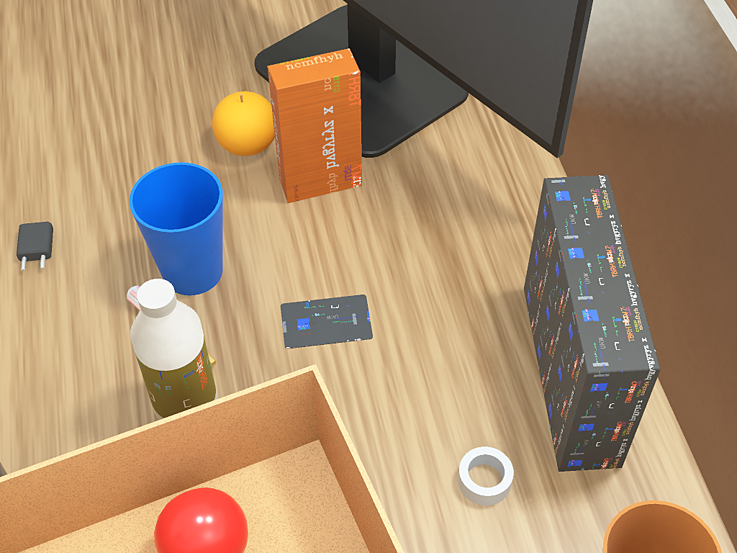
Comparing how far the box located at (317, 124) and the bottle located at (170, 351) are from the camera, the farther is the box.
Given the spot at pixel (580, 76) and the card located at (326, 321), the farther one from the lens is the spot at pixel (580, 76).
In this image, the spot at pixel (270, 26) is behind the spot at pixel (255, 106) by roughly 17.7 cm.
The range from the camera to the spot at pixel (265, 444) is 93.5 cm.
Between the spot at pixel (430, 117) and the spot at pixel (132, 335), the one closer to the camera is the spot at pixel (132, 335).
